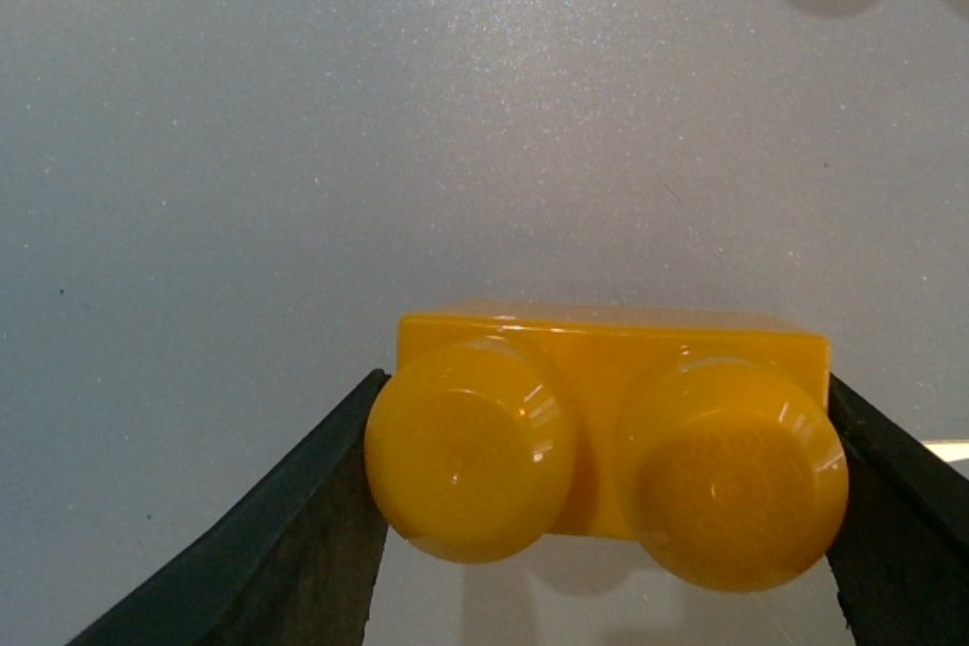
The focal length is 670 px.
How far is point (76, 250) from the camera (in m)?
0.150
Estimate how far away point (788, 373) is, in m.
0.085
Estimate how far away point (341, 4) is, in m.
0.146
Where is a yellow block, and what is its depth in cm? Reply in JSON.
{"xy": [674, 432], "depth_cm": 7.4}
